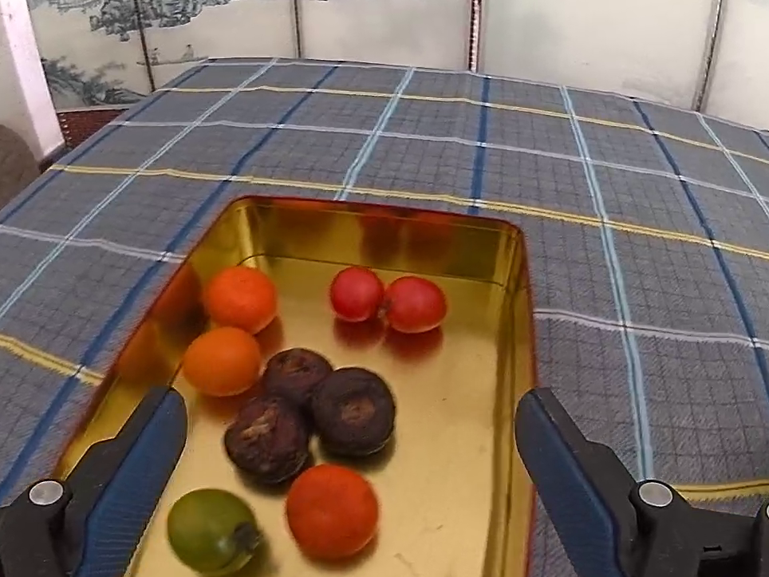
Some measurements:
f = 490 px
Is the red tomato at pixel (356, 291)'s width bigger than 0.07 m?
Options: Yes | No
No
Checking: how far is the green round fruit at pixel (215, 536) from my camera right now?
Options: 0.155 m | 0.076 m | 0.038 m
0.155 m
